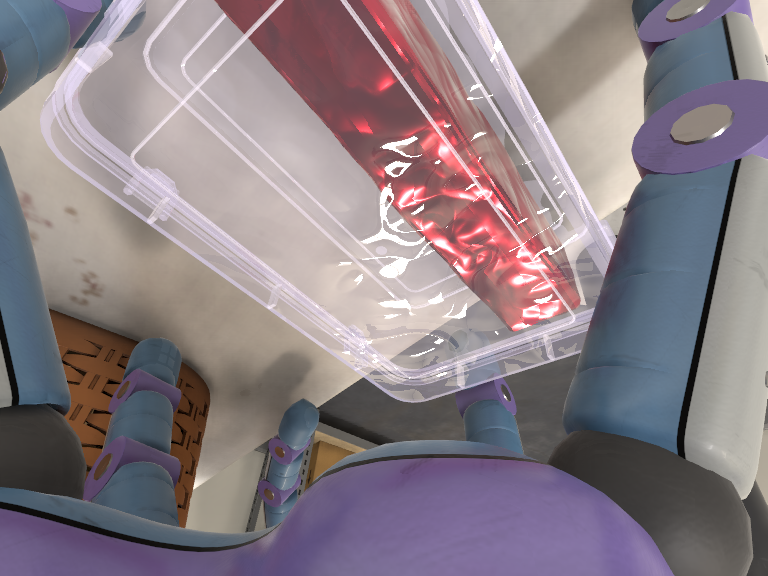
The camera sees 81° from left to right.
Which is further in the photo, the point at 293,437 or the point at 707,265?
the point at 293,437

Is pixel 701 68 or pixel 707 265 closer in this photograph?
pixel 707 265

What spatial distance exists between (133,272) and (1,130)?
3.25 inches

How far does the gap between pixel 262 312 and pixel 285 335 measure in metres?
0.02

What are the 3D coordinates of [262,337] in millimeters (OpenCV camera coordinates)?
(-74, 30, 274)

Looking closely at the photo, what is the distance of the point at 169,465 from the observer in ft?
0.52

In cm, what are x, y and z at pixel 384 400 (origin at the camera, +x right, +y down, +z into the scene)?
(0.2, 46.3, 185.1)

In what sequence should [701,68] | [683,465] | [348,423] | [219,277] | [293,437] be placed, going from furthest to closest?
1. [348,423]
2. [293,437]
3. [219,277]
4. [701,68]
5. [683,465]

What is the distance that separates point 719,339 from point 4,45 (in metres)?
0.11

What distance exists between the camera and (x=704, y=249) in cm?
6.2

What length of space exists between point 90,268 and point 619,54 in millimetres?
258

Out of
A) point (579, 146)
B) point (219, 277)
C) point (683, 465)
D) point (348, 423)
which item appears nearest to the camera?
point (683, 465)

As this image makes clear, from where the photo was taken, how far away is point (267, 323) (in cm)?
26.3

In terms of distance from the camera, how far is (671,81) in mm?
86

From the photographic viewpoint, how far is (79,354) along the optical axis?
27.8 centimetres

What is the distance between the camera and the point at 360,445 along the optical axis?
198.1 cm

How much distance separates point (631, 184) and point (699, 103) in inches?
4.23

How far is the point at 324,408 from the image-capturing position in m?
1.95

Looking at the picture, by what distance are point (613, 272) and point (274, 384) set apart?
0.911ft

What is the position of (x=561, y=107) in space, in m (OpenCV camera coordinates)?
(0.062, -0.063, 0.156)

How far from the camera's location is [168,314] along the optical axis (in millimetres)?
264

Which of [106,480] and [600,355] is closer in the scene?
[600,355]

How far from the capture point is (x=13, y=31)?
7.6cm
